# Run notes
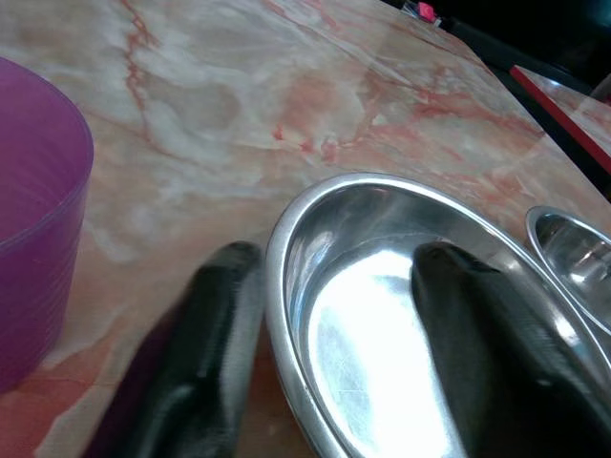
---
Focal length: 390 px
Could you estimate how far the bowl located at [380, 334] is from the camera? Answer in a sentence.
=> The distance between the camera and the bowl located at [380, 334] comes out to 18.1 cm.
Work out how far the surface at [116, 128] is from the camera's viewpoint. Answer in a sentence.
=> The surface at [116, 128] has a depth from the camera of 21.9 cm.
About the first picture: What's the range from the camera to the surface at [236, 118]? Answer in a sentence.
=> The surface at [236, 118] has a depth from the camera of 27.3 cm.
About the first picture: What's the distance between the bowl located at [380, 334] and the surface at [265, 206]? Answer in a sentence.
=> The estimated distance from the surface at [265, 206] to the bowl located at [380, 334] is 9.6 cm.
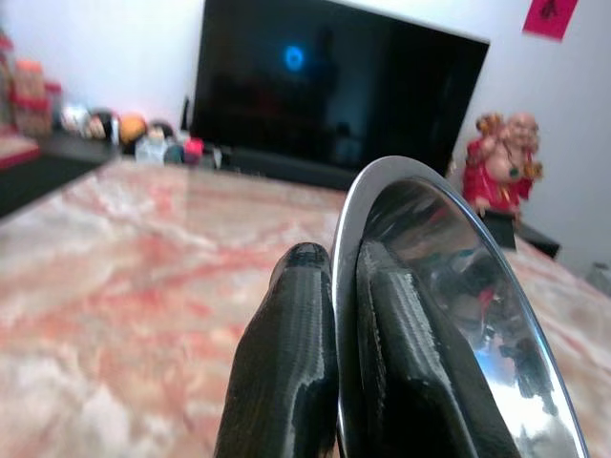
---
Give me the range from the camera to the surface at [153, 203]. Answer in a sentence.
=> From the viewpoint of this photo, the surface at [153, 203] is 59.0 cm away.
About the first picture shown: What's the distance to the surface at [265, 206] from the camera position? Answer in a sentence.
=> As far as I can tell, the surface at [265, 206] is 22.3 cm from the camera.
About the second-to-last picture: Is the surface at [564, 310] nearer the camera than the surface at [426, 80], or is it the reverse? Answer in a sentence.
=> Of the surface at [564, 310] and the surface at [426, 80], the one in front from the camera's view is the surface at [564, 310].
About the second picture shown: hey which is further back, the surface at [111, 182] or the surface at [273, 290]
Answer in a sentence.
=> From the camera's viewpoint, the farther of the surface at [111, 182] and the surface at [273, 290] is the surface at [111, 182].
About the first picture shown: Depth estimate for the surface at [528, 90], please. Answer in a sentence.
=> From the lens, the surface at [528, 90] is about 82.1 cm away.
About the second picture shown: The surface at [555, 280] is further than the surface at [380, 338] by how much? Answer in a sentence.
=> Relative to the camera, the surface at [555, 280] is deeper than the surface at [380, 338] by 57.0 cm.
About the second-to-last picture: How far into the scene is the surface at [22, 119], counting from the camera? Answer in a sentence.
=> From the lens, the surface at [22, 119] is about 9.5 cm away.
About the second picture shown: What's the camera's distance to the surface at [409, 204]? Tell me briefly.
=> The depth of the surface at [409, 204] is 15.9 cm.
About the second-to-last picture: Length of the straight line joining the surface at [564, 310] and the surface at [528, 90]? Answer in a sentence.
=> As the crow flies, the surface at [564, 310] to the surface at [528, 90] is 78.5 cm.
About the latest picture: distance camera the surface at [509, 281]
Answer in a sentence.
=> Looking through the camera, the surface at [509, 281] is about 19.8 cm away.
